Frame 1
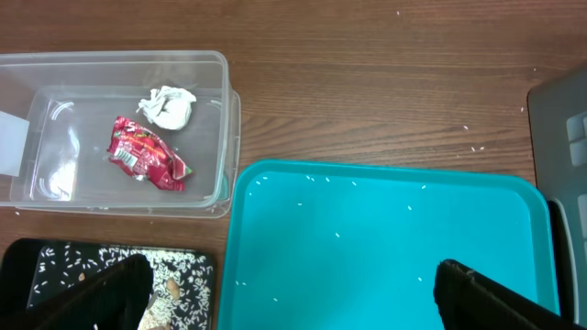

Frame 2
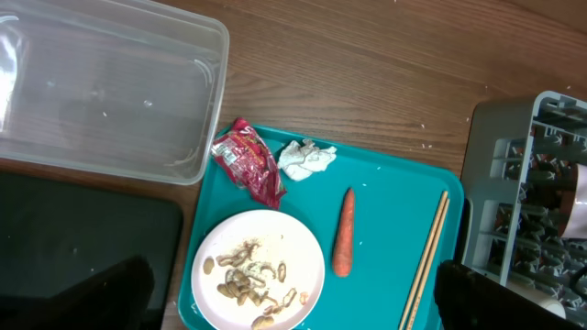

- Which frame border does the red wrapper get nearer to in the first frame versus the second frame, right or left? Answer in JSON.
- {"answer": "left"}
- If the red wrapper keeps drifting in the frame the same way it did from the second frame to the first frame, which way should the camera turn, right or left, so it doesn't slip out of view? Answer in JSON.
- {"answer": "left"}
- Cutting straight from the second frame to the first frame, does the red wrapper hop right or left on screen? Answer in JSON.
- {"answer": "left"}
